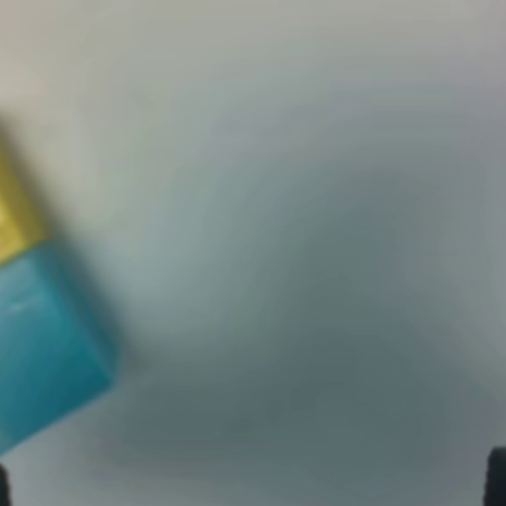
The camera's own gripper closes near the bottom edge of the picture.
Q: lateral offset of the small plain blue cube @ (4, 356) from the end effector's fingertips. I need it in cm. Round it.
left by 5 cm
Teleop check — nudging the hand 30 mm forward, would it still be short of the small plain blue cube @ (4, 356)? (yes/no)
yes
